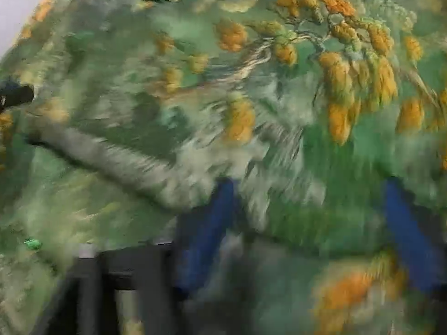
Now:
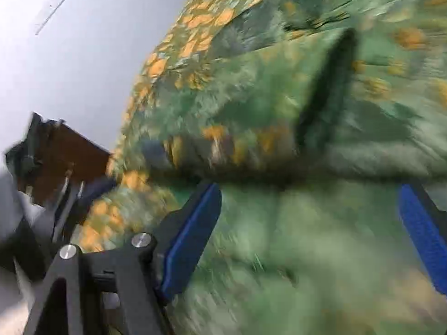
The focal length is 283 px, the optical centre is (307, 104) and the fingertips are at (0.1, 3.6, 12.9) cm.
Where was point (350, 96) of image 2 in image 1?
[142, 80]
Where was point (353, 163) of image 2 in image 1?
[112, 162]
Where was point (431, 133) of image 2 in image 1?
[196, 161]
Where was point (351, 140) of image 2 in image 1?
[115, 137]
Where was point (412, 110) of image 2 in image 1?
[191, 124]
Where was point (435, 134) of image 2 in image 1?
[200, 165]
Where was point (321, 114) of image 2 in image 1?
[101, 96]
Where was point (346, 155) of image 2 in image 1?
[107, 150]
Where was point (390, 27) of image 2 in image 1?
[219, 15]
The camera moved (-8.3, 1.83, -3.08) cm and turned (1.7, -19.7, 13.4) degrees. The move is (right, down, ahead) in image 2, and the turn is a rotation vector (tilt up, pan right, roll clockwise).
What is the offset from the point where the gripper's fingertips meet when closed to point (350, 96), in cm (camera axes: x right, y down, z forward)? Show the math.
Match in image 1: (142, 80)
Lens distortion: too large to triangulate
Estimated depth ≈ 22.0 cm
Right of the camera = (x - centre x) · depth / focal length = (350 - 307) · 22.0 / 283 = 3.3 cm
Down from the camera = (y - centre y) · depth / focal length = (96 - 104) · 22.0 / 283 = -0.6 cm
Offset = (right, down, depth) - fingertips = (3.3, -0.6, 22.0) - (0.1, 3.6, 12.9) = (3.2, -4.2, 9.1) cm
Would closing now pinch that exact spot? no
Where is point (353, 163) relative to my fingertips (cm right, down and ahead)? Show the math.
Match in image 1: (112, 162)
Lens distortion: too large to triangulate
Estimated depth ≈ 19.0 cm
Right of the camera = (x - centre x) · depth / focal length = (353 - 307) · 19.0 / 283 = 3.1 cm
Down from the camera = (y - centre y) · depth / focal length = (163 - 104) · 19.0 / 283 = 4.0 cm
Offset = (right, down, depth) - fingertips = (3.1, 4.0, 19.0) - (0.1, 3.6, 12.9) = (3.0, 0.4, 6.1) cm
Would closing now pinch that exact spot? no
